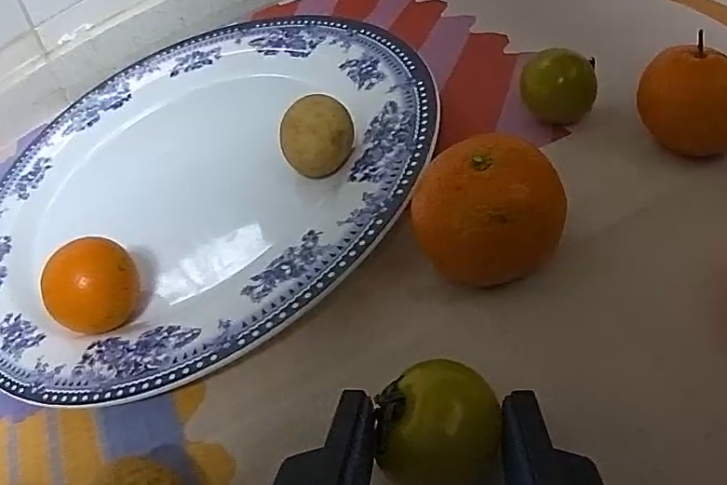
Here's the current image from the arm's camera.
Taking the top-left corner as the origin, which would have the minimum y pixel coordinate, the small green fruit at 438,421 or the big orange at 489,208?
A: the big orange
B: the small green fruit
A: the big orange

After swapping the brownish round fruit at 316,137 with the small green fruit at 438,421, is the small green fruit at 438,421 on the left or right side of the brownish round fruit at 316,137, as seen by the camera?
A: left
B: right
A: left

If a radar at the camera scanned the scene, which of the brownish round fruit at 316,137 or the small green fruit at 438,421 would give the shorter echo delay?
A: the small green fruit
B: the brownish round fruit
A: the small green fruit

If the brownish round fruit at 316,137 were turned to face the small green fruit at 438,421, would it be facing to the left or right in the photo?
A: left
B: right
B: right

